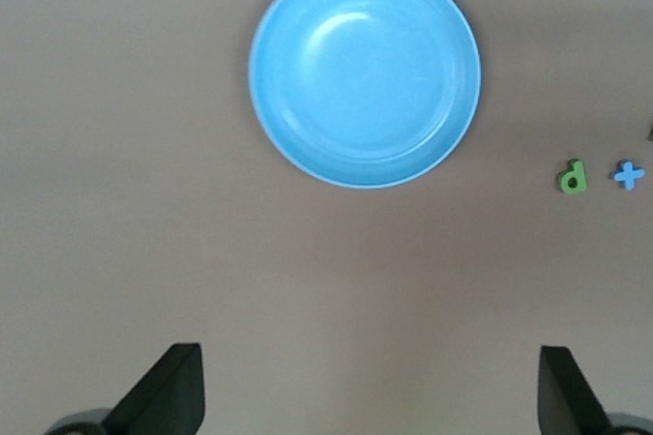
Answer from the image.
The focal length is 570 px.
<question>If this photo were rotated 360 degrees, which side would the green letter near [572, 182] be on, right or left?</question>
<answer>right</answer>
<question>Turned upside down, would this picture show the green letter on the gripper's right?</question>
<answer>no</answer>
